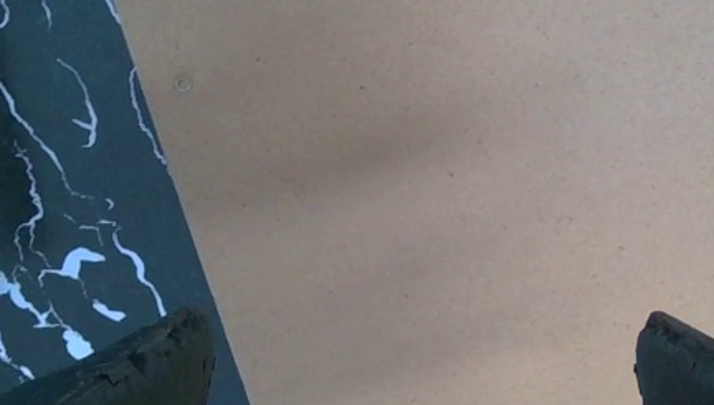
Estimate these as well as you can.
From this vantage point, how far off is pixel (65, 321)?
approx. 25.8cm
Tell me how far into the scene pixel (412, 359) sits, measured from the camera.
approx. 25.7cm
does the camera sit more than 50cm from pixel (7, 304)
nope
From this vantage point, how far off is pixel (323, 219)?
approx. 23.7cm
At what distance from the camera does pixel (447, 96) appear?
approx. 21.9cm
distance from camera to pixel (385, 240)?
approx. 23.9cm
